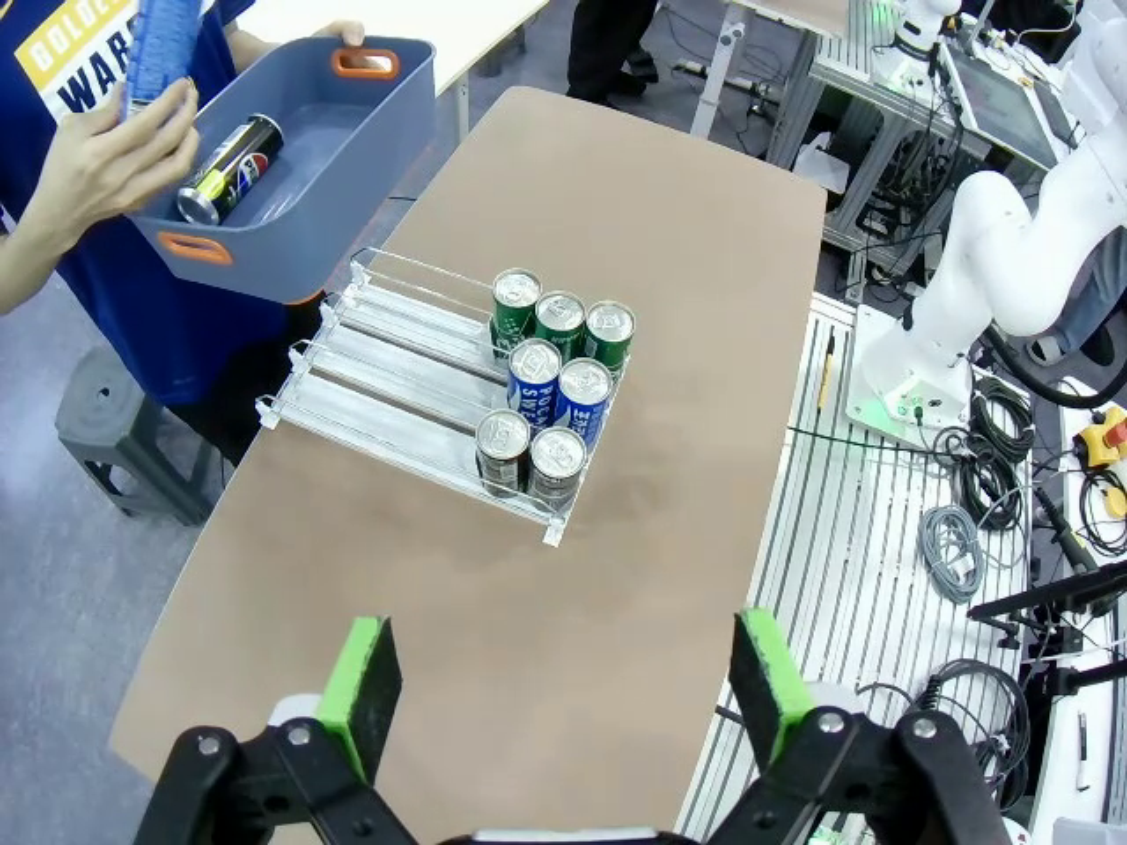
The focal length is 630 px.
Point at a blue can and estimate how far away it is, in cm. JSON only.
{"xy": [534, 360], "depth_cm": 60.9}
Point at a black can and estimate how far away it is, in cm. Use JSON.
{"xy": [240, 159], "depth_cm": 49.1}
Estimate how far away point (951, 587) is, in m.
0.825
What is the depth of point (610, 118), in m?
1.007
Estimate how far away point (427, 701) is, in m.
0.590
